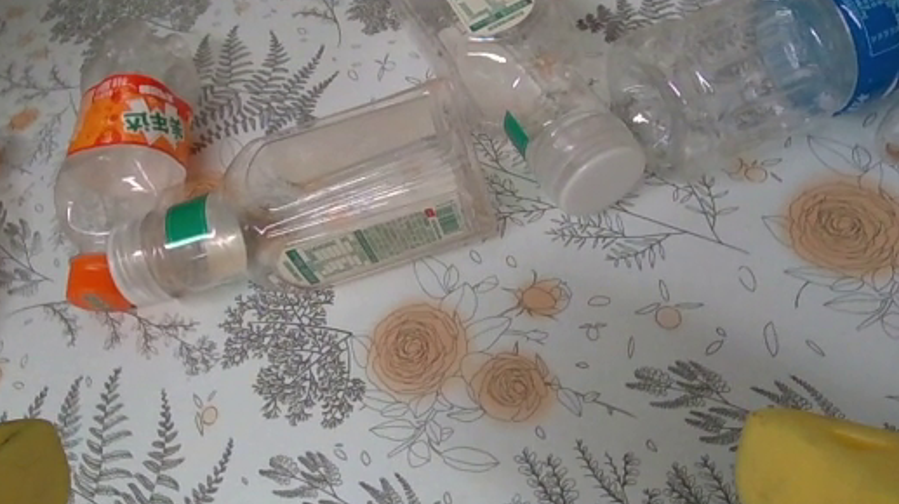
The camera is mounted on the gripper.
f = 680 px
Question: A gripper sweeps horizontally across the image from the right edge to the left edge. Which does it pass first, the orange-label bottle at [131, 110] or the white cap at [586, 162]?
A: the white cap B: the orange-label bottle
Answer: A

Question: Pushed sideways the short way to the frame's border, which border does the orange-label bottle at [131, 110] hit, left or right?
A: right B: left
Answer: B

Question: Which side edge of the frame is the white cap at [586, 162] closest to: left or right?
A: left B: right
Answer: B

